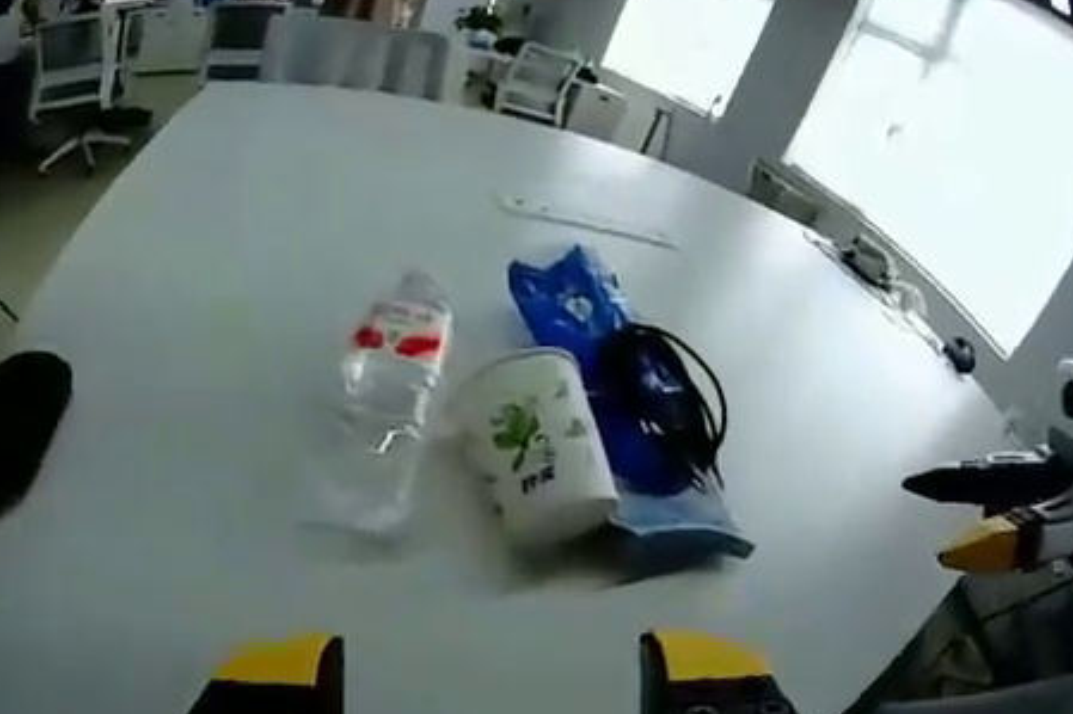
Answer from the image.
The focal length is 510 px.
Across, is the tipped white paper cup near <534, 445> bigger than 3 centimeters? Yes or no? Yes.
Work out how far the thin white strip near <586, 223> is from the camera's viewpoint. 59.8 centimeters, roughly.
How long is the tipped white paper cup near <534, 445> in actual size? Somewhere around 9.1 centimeters.
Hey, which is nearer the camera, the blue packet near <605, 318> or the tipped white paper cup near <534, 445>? The closer one is the tipped white paper cup.
